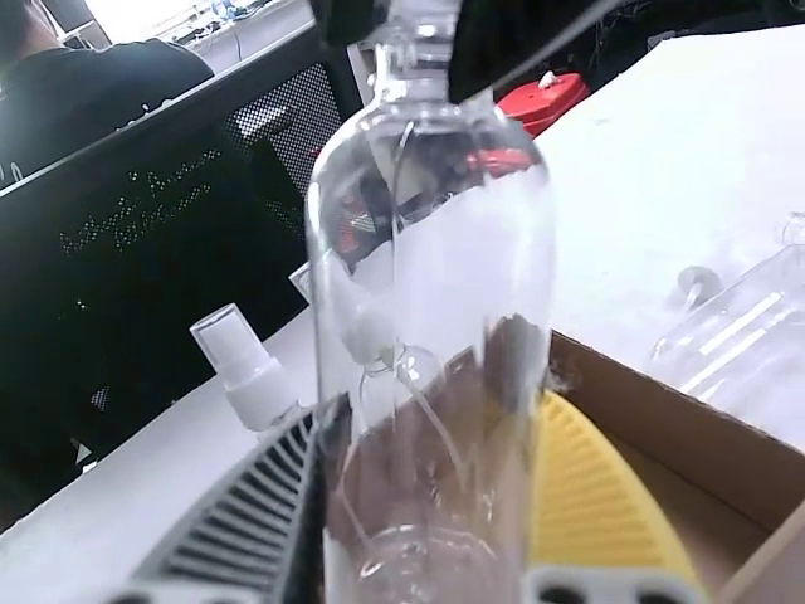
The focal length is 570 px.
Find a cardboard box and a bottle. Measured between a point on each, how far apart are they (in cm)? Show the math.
Cardboard box: at (727, 483), depth ≈ 21.7 cm
Bottle: at (258, 389), depth ≈ 19.9 cm
Difference in the image plane ≈ 17.9 cm
Depth difference = 21.7 − 19.9 = 1.8 cm
Straight-line distance = √(difference in the image plane² + depth difference²) = √(17.9² + 1.8²) = 18.0 cm
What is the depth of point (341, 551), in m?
0.106
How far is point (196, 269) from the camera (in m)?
0.583
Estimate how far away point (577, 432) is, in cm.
10.8
